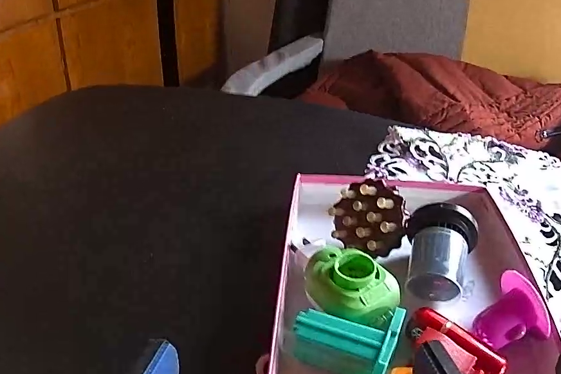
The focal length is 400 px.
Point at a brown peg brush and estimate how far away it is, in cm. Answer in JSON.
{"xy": [368, 215], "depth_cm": 29.1}
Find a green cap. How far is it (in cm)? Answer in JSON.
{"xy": [352, 280], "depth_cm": 24.3}
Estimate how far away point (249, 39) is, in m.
1.372
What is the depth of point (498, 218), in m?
0.324
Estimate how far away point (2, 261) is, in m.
0.315
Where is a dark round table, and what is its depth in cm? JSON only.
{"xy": [98, 205], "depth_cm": 38.3}
